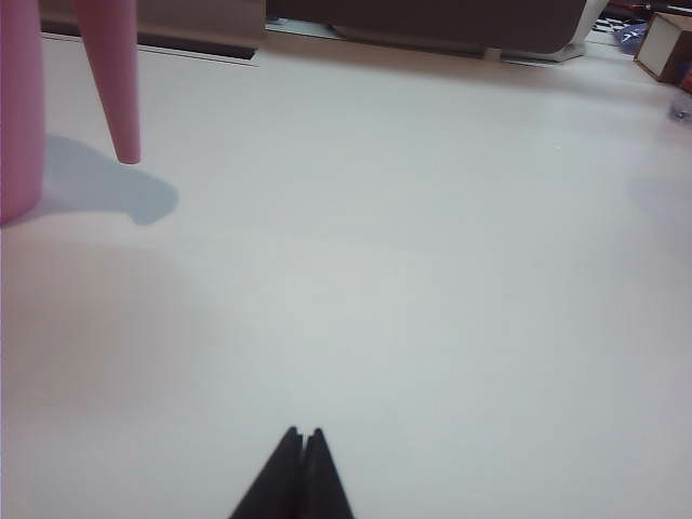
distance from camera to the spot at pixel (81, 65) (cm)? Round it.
54 centimetres.

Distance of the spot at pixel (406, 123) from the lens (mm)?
Estimated at 514 millimetres.

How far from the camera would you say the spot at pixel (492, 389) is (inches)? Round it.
I'd say 10 inches.

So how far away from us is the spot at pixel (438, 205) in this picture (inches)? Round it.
About 15 inches.

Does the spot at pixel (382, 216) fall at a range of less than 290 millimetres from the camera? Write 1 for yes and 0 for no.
0

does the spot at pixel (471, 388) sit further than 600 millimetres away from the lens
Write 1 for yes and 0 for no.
0

